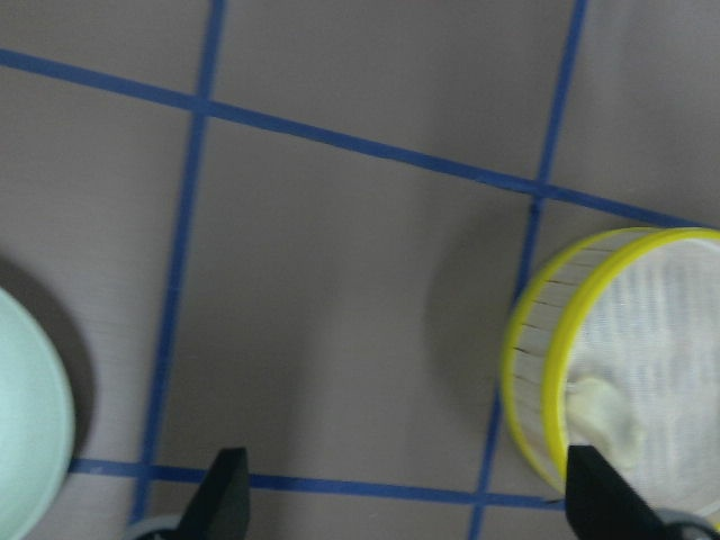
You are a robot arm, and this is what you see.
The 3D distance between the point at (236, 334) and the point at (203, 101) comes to 15.7 centimeters.
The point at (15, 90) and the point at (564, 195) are 37.9 centimeters apart.
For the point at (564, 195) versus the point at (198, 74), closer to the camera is the point at (198, 74).
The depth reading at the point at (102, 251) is 33.7 centimeters.
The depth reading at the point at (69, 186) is 33.1 centimeters.
